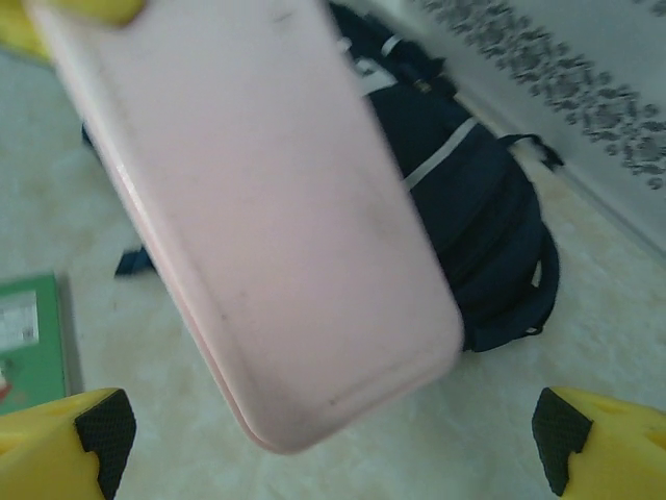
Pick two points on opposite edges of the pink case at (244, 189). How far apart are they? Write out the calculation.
Actual size ≈ 8.7 cm
Opposite edges: (144, 239), (375, 125)
Apparent size = √((375 − 144)² + (239 − 125)²) = 258 px
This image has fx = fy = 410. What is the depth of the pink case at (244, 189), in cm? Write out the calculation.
Depth = focal length × actual size / apparent size = 410 × 8.7 / 258 = 13.8 cm
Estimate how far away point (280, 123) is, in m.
0.137
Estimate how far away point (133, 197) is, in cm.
12.8
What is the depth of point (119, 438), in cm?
8.9
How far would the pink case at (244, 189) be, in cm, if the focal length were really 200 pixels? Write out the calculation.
Depth = focal length × actual size / apparent size = 200 × 8.7 / 258 = 6.7 cm
